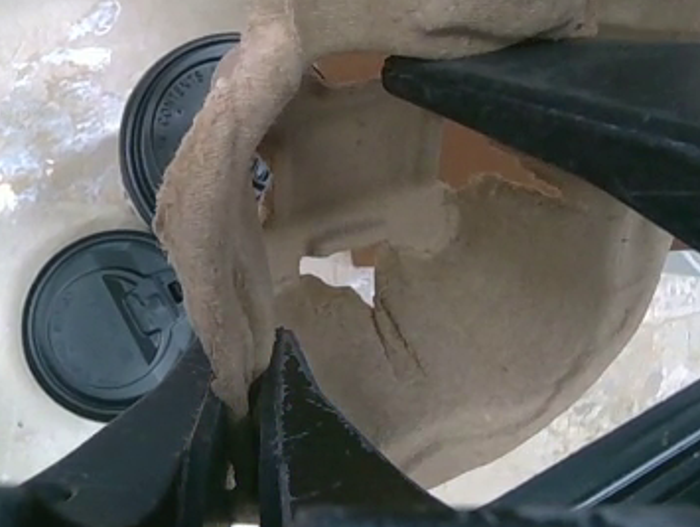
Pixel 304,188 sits 15.3 cm from the camera.
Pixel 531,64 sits 9.4 cm from the camera.
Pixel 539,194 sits 16.0 cm from the camera.
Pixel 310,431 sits 9.2 cm from the camera.
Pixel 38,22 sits 36.7 cm from the camera.
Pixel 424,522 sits 3.4 cm from the camera.
